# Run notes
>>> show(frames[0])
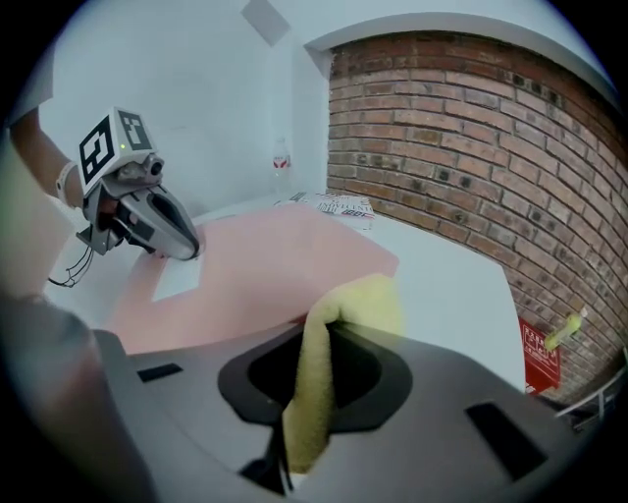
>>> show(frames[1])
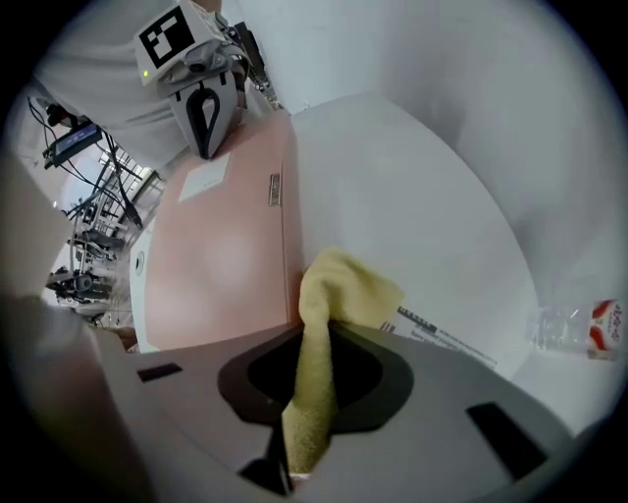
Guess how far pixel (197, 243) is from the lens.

12.4cm

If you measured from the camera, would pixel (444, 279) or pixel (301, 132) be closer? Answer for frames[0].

Pixel (444, 279)

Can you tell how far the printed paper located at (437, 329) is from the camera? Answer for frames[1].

9.6cm

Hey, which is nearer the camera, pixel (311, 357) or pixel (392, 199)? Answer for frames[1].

Pixel (311, 357)

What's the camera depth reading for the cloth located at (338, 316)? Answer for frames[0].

10.2cm

